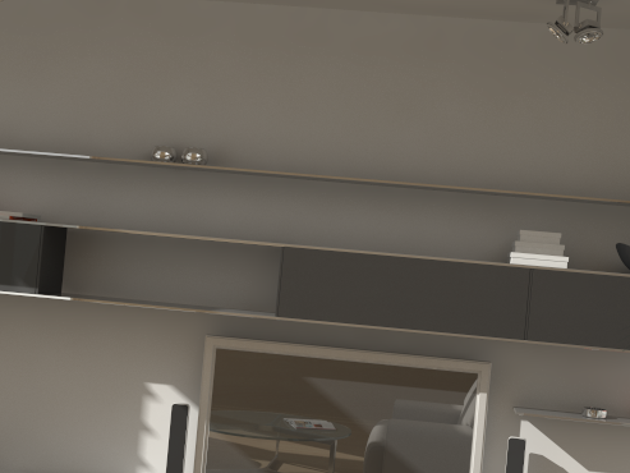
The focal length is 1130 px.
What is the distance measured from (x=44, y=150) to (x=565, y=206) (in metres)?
2.30

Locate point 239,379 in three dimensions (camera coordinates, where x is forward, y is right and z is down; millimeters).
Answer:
(4853, -322, 610)

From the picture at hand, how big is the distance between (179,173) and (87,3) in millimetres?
866

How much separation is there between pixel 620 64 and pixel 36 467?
10.1 feet

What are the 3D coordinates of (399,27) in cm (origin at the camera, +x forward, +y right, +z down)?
(491, 37, -91)

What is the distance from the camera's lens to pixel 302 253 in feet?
15.2

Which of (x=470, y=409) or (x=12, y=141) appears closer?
(x=470, y=409)

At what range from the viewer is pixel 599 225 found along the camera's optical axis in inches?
189

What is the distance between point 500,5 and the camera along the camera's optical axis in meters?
4.59

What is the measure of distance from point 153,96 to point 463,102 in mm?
1356

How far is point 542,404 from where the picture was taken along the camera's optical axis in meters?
4.80

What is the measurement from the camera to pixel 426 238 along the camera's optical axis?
487cm

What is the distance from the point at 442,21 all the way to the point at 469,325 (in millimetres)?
1333

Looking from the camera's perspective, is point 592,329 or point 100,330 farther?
point 100,330

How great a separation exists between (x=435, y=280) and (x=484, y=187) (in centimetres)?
54

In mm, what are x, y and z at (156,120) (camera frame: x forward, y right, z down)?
(5016, -698, -510)

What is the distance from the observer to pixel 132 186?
5021mm

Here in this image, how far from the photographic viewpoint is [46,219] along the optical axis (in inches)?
199

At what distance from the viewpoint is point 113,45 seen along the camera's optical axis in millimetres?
5043

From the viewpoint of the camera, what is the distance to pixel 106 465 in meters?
5.00
